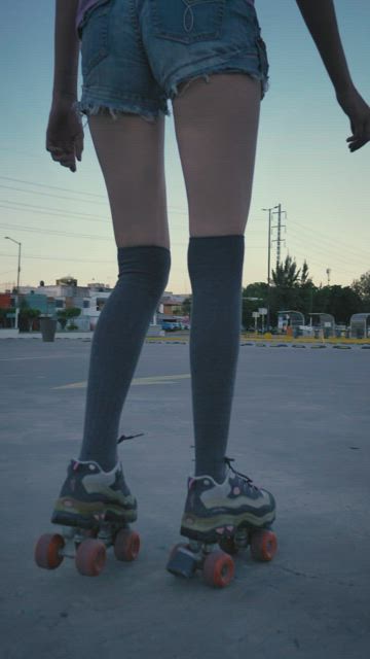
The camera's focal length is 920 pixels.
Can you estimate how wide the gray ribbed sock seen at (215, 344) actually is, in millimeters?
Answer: 83 millimeters.
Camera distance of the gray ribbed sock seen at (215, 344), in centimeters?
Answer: 160.8 centimeters.
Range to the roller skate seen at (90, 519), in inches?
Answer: 60.7 inches.
